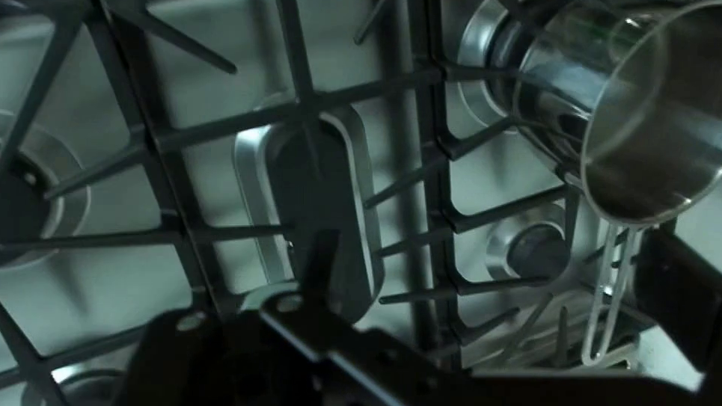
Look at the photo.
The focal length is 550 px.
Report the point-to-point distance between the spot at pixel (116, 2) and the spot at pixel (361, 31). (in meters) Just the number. 0.157
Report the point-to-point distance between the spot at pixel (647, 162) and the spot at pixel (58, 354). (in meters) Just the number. 0.508
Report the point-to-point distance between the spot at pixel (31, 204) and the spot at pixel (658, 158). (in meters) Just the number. 0.483
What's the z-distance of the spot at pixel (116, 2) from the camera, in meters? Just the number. 0.325
